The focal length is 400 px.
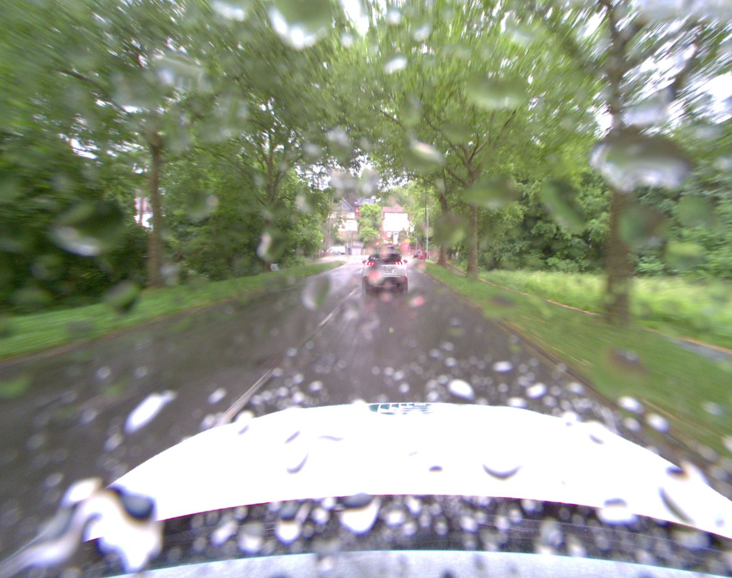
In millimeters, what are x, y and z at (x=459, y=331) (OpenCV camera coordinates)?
(1794, 784, 7541)

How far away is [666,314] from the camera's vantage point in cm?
1453

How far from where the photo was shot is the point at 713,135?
10.6m

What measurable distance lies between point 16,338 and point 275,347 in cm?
391

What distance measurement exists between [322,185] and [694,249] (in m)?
28.5

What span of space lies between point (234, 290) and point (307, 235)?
124 ft

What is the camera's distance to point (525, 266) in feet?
144

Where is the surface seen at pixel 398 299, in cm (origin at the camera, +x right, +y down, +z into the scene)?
(109, 28, 1271)

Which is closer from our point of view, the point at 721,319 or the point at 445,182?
the point at 721,319

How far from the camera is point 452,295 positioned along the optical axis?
13.5 metres

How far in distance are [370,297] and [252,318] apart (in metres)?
5.71

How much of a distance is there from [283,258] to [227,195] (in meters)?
14.6

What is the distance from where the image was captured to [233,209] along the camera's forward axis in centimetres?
3392

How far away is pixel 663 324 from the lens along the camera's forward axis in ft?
46.5

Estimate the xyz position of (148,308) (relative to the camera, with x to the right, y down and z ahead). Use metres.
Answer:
(-5.16, 0.43, 10.03)

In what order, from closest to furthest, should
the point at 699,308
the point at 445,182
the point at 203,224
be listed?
the point at 699,308
the point at 445,182
the point at 203,224

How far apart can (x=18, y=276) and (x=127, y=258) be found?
4.70 metres

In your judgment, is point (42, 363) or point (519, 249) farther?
point (519, 249)

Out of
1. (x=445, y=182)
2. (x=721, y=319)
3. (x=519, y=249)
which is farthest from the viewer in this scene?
(x=519, y=249)

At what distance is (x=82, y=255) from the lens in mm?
23027

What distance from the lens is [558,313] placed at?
8.75 m

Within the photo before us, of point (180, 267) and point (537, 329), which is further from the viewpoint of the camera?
point (180, 267)

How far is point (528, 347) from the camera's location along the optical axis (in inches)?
244
